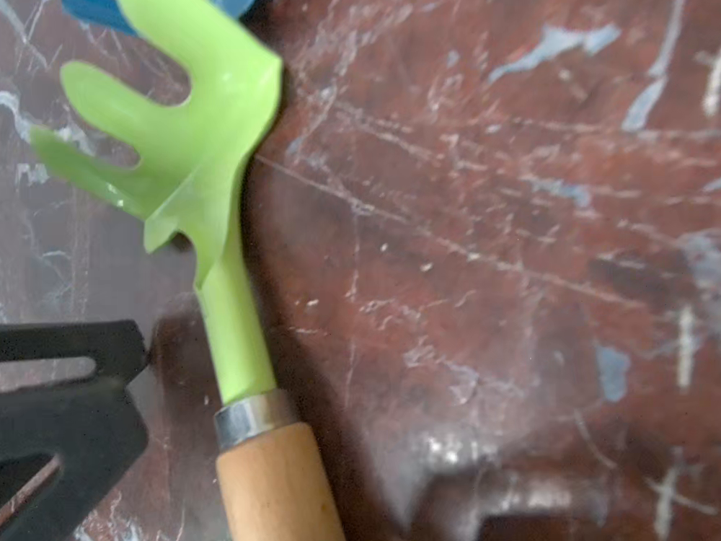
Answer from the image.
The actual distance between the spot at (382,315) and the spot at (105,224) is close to 13.0 cm.
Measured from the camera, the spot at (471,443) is 9.4 cm away.
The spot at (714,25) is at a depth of 7.0 cm.
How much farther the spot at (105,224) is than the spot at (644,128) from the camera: 11.3 cm.
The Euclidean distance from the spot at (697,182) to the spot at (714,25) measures 2.2 cm.
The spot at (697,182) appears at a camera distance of 7.1 cm.
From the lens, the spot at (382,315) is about 10.9 cm away.
